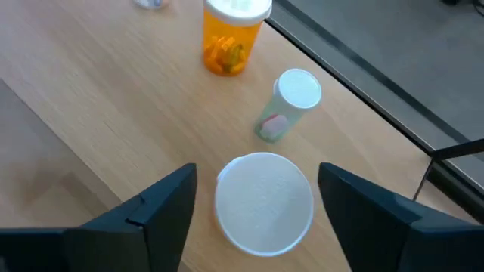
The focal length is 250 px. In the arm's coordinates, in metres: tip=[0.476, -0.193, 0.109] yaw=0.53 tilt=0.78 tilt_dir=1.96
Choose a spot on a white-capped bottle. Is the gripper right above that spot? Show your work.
White-capped bottle: at (264, 199)
Where the gripper would land: (263, 178)
Offset right in the picture ≈ 0.000 m
Offset up in the picture ≈ -0.009 m
Picture right, in the arm's axes = (cos(yaw), sin(yaw)) = (cos(0.53), sin(0.53)) = (0.863, 0.506)
Picture up, in the arm's axes = (-sin(yaw), cos(yaw)) = (-0.506, 0.863)
Move = offset right × picture right + offset up × picture up = 0.000 × (0.863, 0.506) + (-0.009) × (-0.506, 0.863) = (0.005, -0.008) m
Target = tip + move = (0.476, -0.193) + (0.005, -0.008) = (0.481, -0.201) m
Distance to move = √(0.005² + (-0.008)²) = 0.009 m
Lined up (within 0.02 m)? 0.009 < 0.02, so yes
